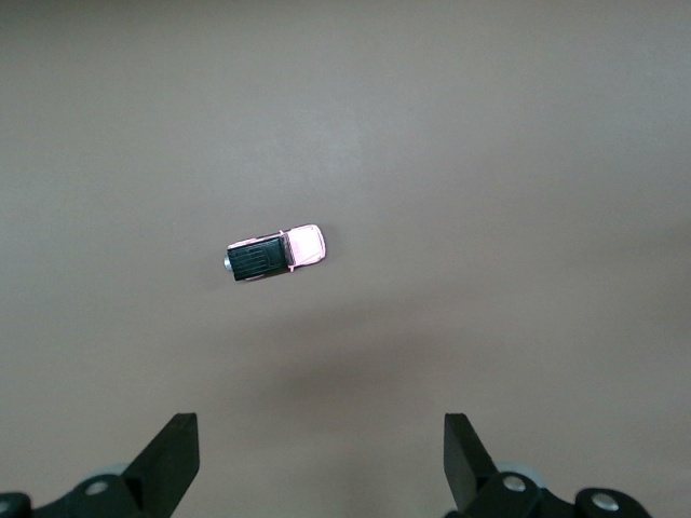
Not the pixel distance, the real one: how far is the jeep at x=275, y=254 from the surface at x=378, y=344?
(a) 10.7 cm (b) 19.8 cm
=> b
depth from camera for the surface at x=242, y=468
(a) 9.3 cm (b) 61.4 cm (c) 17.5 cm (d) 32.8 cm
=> b
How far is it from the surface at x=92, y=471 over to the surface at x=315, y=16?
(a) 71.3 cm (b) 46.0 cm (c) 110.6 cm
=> a
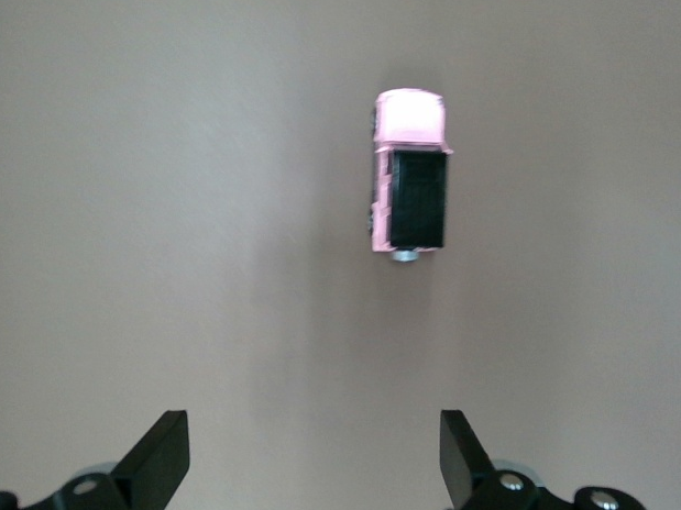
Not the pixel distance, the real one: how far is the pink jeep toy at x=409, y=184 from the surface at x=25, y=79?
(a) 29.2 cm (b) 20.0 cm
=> a
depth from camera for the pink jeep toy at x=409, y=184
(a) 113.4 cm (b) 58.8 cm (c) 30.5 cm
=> c
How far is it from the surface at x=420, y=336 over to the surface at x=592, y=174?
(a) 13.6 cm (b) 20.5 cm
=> b
